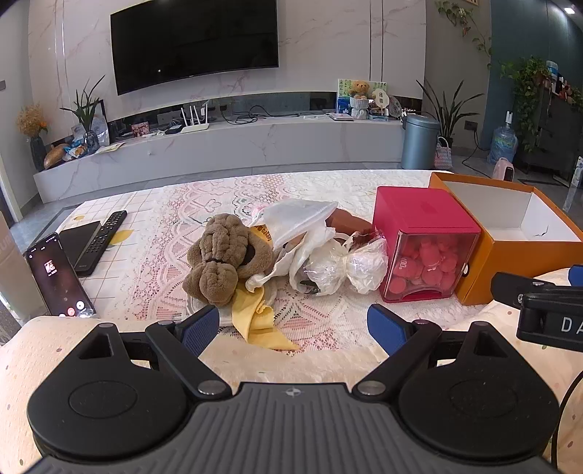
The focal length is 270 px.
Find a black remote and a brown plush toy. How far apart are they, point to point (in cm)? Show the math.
Black remote: pixel (102, 239), depth ~ 46.1 cm
Brown plush toy: pixel (222, 257), depth ~ 33.3 cm
Offset across the image ~ 30.6 cm
Depth offset = 46.1 - 33.3 = 12.8 cm
Straight-line distance = sqrt(offset across the image**2 + depth offset**2) = sqrt(30.6**2 + 12.8**2) = 33.2 cm
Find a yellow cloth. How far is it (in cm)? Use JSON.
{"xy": [261, 323], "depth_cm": 30.6}
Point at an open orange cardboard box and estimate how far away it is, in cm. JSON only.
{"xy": [510, 233], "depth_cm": 46.1}
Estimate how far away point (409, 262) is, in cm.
31.4
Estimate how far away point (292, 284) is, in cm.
35.3
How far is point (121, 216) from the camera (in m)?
0.540
